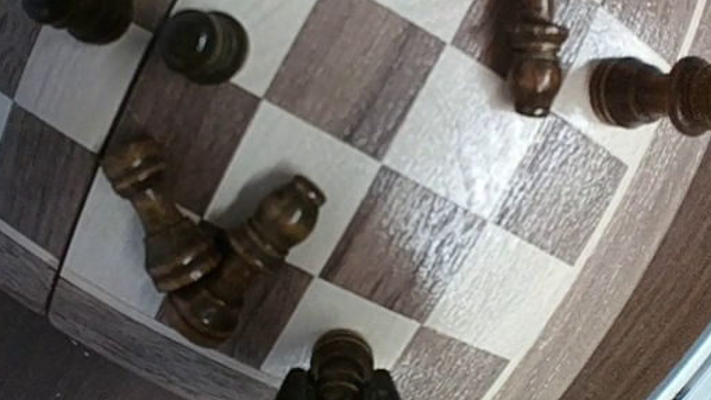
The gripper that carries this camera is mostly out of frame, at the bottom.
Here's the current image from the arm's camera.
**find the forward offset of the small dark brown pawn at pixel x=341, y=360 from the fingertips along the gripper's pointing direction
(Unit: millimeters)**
6 mm

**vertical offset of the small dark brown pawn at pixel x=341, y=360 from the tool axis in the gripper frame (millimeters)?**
Up: 4 mm

